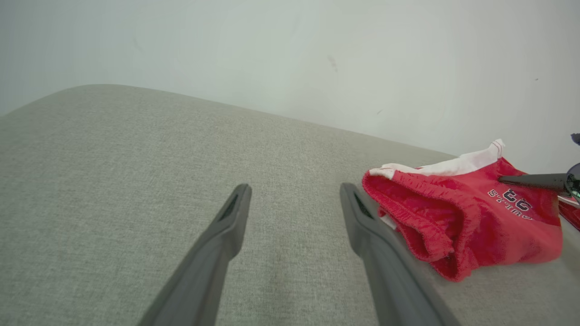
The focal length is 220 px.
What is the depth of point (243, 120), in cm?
32.6
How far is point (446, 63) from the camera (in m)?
0.498
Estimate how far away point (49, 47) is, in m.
0.458
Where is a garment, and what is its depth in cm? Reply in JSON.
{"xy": [476, 222], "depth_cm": 15.2}
